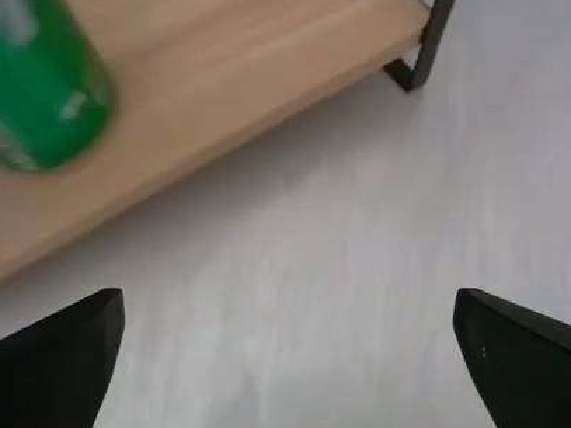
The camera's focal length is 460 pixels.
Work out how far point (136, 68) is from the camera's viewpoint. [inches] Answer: 8.2 inches, roughly.
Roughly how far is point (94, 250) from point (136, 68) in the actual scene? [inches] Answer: Around 3.6 inches, point to point.
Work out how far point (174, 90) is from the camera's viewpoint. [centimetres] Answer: 20.2 centimetres or so.
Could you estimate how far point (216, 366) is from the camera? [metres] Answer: Around 0.200 metres.
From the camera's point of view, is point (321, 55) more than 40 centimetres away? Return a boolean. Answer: False
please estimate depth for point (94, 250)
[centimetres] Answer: The depth is 22.4 centimetres.
